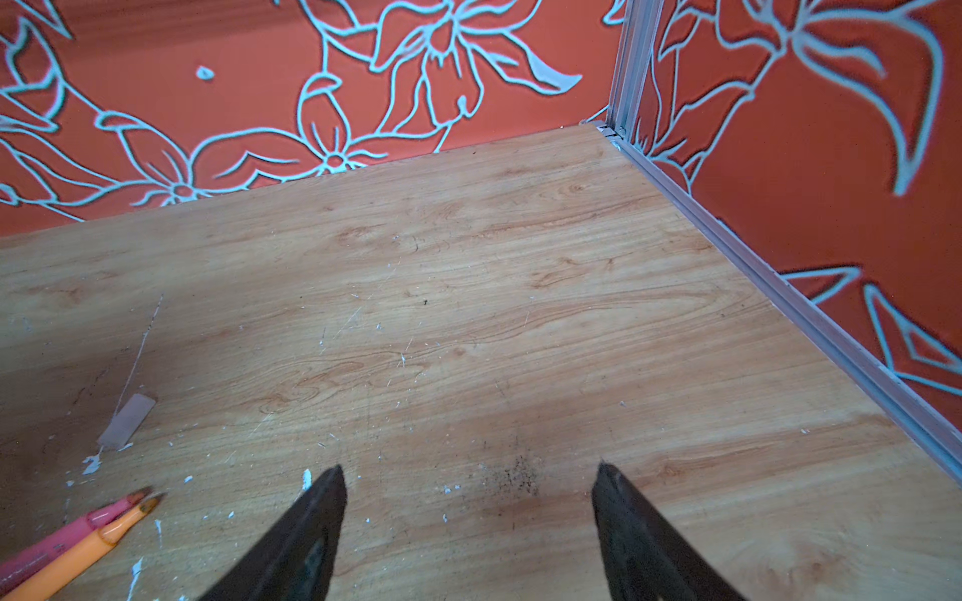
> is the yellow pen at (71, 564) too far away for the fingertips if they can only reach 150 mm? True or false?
True
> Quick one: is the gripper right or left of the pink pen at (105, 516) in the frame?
Right
